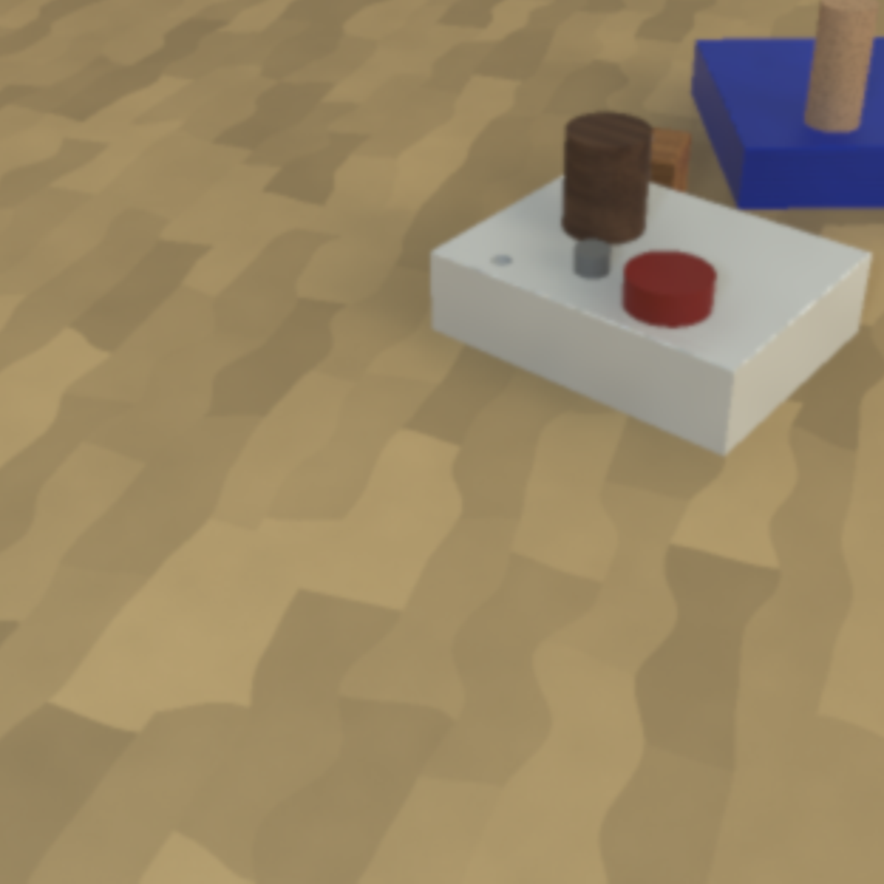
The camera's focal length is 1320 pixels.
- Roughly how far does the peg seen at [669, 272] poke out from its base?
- roughly 0.4 inches
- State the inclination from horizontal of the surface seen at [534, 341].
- roughly 90 deg
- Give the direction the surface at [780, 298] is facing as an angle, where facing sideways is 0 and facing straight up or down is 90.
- roughly 90 deg
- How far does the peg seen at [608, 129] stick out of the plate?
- roughly 1.3 inches
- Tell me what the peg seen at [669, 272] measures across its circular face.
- roughly 1.1 inches
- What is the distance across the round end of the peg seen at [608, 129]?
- roughly 1.1 inches
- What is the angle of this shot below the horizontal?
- roughly 37 deg
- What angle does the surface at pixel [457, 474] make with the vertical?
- roughly 90 deg
